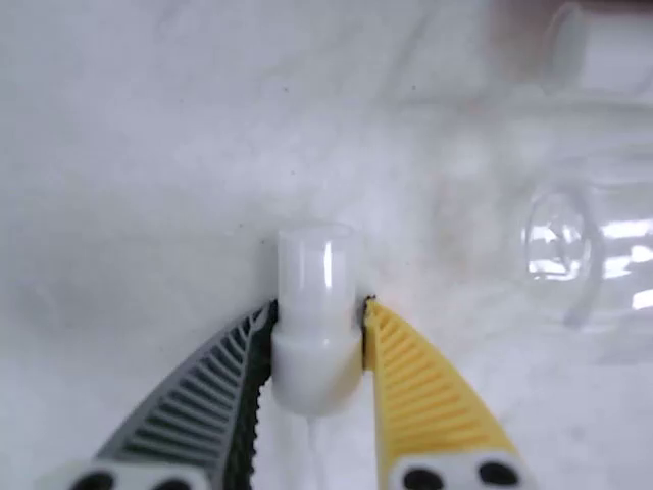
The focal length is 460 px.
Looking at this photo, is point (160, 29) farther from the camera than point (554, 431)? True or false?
False
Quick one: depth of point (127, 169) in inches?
4.9 inches
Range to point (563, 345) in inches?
5.4 inches
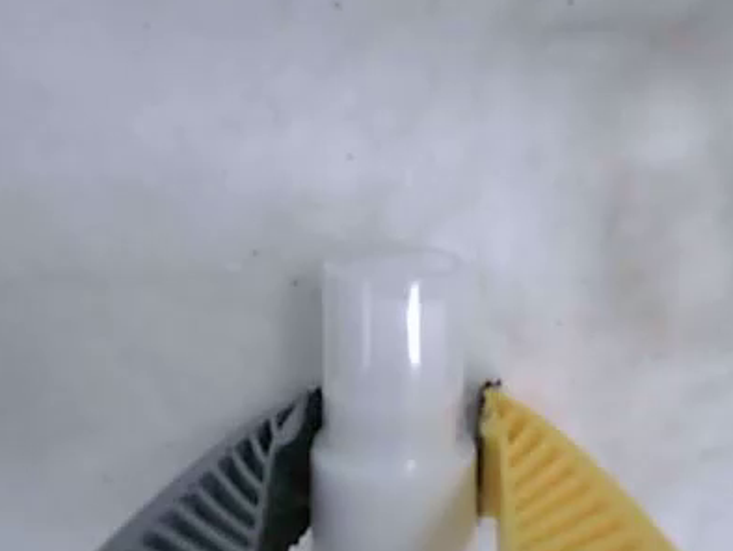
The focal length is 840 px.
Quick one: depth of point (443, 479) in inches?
4.8 inches
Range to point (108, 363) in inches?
5.4 inches
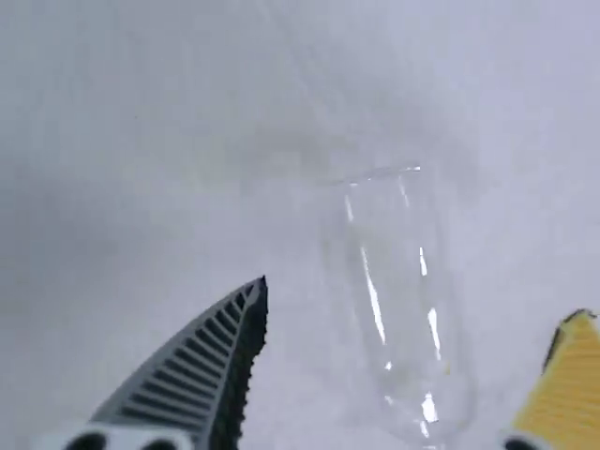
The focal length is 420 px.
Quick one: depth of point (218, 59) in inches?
6.7 inches
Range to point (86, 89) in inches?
6.5 inches
